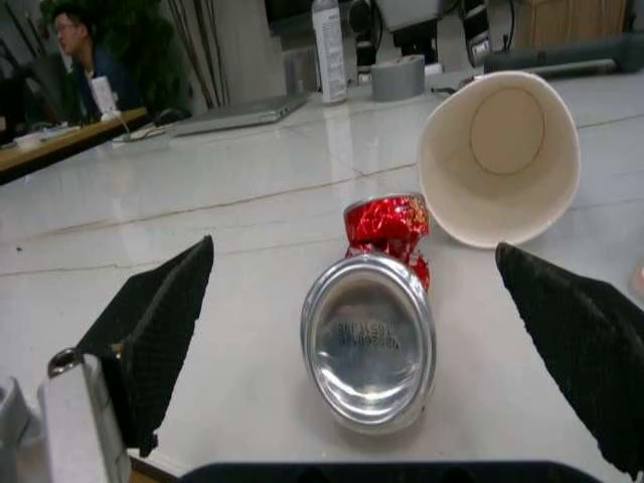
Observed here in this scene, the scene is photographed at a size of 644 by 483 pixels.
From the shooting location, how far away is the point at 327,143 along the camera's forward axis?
1.588ft

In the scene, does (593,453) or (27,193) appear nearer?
(593,453)

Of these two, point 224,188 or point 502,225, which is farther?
point 224,188

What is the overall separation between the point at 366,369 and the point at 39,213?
59.0 cm

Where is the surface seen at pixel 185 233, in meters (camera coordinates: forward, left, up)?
(0.339, 0.139, 0.008)

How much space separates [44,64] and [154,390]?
3846mm

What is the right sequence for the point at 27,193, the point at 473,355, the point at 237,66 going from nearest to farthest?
the point at 473,355, the point at 27,193, the point at 237,66

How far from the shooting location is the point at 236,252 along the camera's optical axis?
28.8 centimetres

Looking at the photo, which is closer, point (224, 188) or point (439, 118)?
point (439, 118)

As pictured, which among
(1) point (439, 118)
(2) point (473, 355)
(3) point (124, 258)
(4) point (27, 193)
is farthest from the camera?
(4) point (27, 193)

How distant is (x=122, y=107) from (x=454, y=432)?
249.0 cm

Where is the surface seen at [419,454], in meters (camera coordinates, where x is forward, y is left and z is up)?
(0.136, -0.042, -0.066)

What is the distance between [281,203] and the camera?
1.143 feet

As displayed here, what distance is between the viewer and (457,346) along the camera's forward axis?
0.559ft

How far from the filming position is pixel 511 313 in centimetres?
18.0

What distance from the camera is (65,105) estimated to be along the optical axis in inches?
112.43

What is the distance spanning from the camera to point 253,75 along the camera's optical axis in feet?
9.082

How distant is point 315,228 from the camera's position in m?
0.292

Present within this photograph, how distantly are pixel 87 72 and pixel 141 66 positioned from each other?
1.499ft

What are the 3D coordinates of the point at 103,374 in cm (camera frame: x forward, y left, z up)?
(6.8, 4.6, -2.1)

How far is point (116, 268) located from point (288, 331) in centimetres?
20.8

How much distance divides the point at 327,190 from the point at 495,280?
0.627ft

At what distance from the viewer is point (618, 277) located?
184mm
